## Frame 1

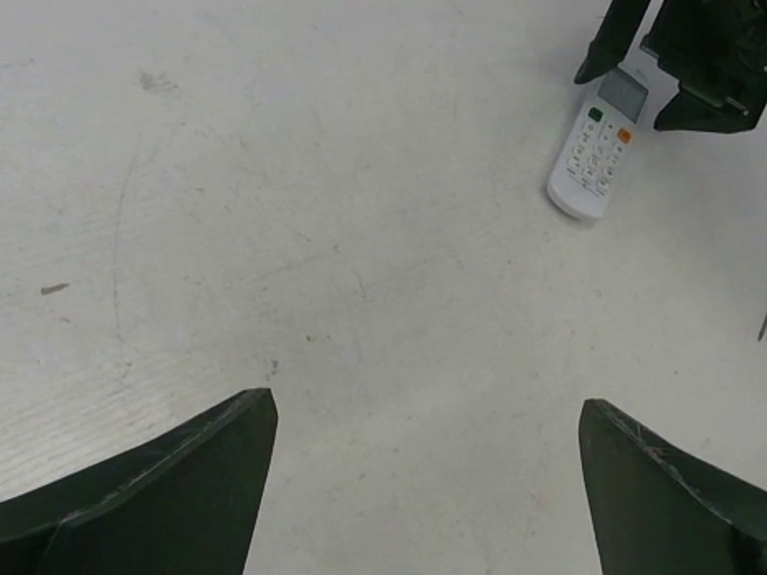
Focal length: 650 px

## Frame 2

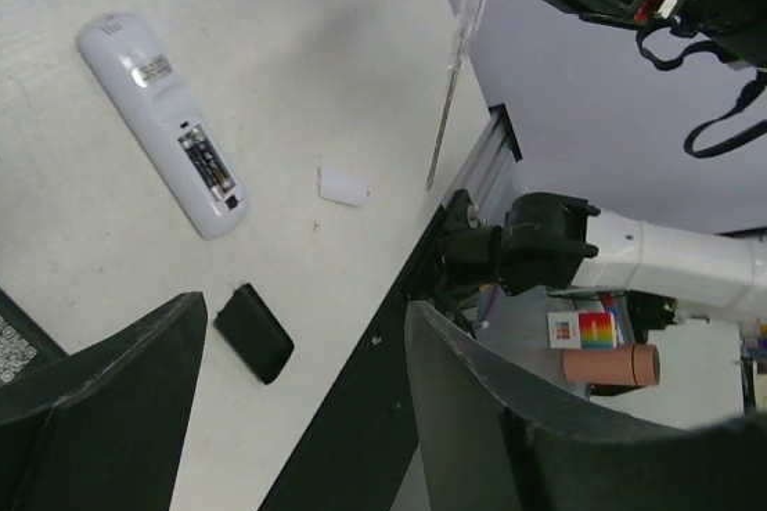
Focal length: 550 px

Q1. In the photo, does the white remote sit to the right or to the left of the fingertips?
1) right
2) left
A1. 2)

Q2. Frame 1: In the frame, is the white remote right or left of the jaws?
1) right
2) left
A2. 1)

